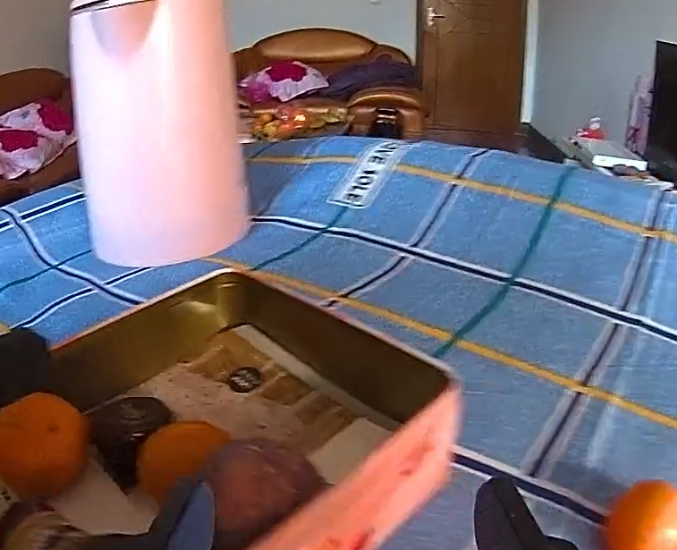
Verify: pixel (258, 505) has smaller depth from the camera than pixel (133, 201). yep
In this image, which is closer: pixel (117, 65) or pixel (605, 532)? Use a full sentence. In this photo, of pixel (117, 65) and pixel (605, 532), the one closer to the camera is pixel (605, 532).
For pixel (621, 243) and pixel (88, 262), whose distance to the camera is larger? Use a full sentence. Between pixel (621, 243) and pixel (88, 262), the greater distance from the camera belongs to pixel (88, 262).
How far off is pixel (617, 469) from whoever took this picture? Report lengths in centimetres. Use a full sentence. The camera sees pixel (617, 469) at a depth of 20.9 centimeters.
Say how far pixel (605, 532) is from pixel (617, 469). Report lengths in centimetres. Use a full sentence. The direct distance between pixel (605, 532) and pixel (617, 469) works out to 4.5 centimeters.
